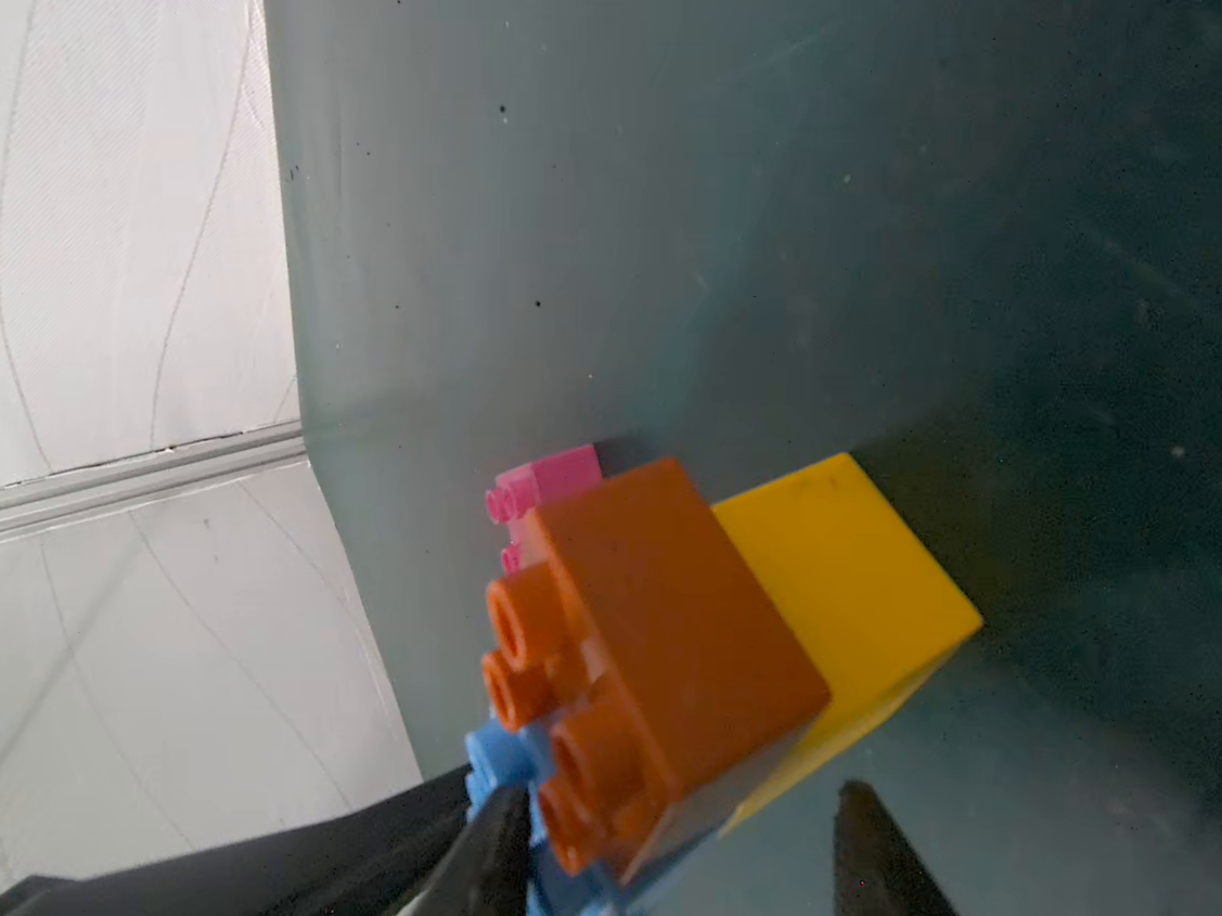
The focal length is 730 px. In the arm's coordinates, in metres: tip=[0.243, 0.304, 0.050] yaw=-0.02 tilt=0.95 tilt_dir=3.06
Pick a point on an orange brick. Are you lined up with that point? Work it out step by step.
Orange brick: pixel (651, 647)
Going straight down, the gripper lands at: (667, 833)
Offset right in the image ≈ 0.001 m
Offset up in the image ≈ 0.031 m
Image right, in the arm's axes = (cos(yaw), sin(yaw)) = (cos(-0.02), sin(-0.02)) = (1.000, -0.020)
Image up, in the arm's axes = (-sin(yaw), cos(yaw)) = (0.020, 1.000)
Move = offset right · image right + offset up · image up = 0.001 · (1.000, -0.020) + 0.031 · (0.020, 1.000) = (0.002, 0.031) m
Goal = tip + move = (0.243, 0.304) + (0.002, 0.031) = (0.245, 0.335) m
Distance to move = √(0.002² + 0.031²) = 0.031 m
Lined up (within 0.02 m)? 0.031 ≥ 0.02, so no
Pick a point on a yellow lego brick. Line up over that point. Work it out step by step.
Yellow lego brick: pixel (875, 610)
Going straight down, the gripper lands at: (667, 833)
Offset right in the image ≈ 0.004 m
Offset up in the image ≈ 0.021 m
Image right, in the arm's axes = (cos(yaw), sin(yaw)) = (cos(-0.02), sin(-0.02)) = (1.000, -0.020)
Image up, in the arm's axes = (-sin(yaw), cos(yaw)) = (0.020, 1.000)
Move = offset right · image right + offset up · image up = 0.004 · (1.000, -0.020) + 0.021 · (0.020, 1.000) = (0.004, 0.021) m
Goal = tip + move = (0.243, 0.304) + (0.004, 0.021) = (0.247, 0.325) m
Distance to move = √(0.004² + 0.021²) = 0.021 m
Lined up to begin with (within 0.02 m)? 0.021 ≥ 0.02, so no
